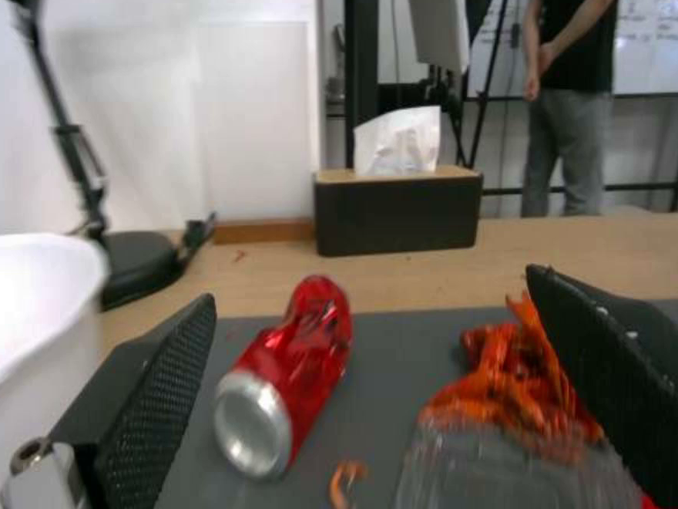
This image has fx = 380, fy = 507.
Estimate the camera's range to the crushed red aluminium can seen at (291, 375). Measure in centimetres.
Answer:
Looking through the camera, the crushed red aluminium can seen at (291, 375) is about 24.1 cm away.
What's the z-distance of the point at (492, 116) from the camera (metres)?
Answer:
The point at (492, 116) has a depth from the camera of 2.573 m.
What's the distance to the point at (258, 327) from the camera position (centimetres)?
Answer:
The distance between the lens and the point at (258, 327) is 37.3 cm.
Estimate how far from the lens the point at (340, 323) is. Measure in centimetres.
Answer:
The point at (340, 323) appears at a camera distance of 30.3 cm.
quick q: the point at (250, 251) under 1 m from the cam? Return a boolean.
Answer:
True
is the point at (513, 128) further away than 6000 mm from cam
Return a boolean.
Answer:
False
